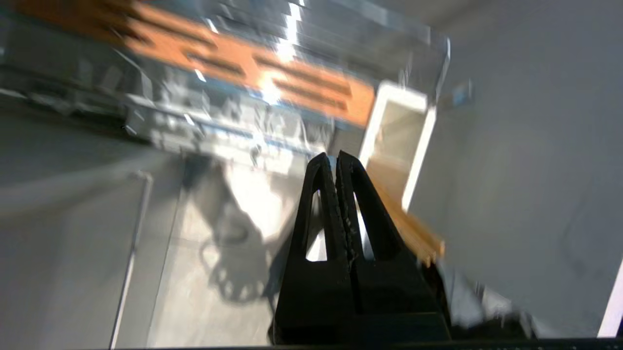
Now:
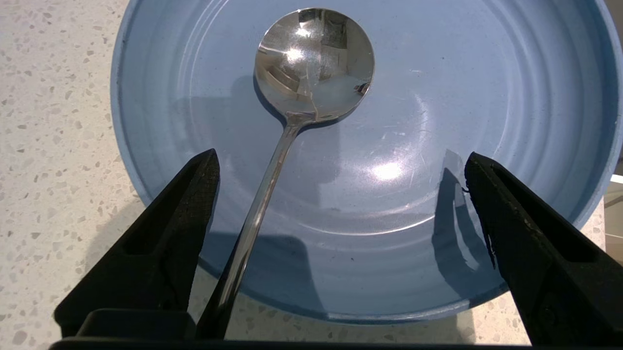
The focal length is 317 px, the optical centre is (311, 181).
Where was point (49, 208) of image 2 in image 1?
out of view
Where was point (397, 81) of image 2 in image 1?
out of view
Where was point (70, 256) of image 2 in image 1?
out of view
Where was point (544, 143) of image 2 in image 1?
out of view
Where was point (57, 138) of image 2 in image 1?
out of view
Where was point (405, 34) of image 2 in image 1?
out of view
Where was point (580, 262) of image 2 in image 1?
on the gripper
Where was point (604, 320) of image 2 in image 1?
on the gripper
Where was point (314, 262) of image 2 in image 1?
out of view
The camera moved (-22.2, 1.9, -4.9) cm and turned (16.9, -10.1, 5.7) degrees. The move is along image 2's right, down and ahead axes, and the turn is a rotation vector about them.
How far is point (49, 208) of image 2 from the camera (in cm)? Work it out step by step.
In image 1: out of view, so can't triangulate
Depth ≈ 13.7 cm
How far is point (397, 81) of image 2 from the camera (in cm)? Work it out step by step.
In image 1: out of view, so can't triangulate
Depth ≈ 14.2 cm
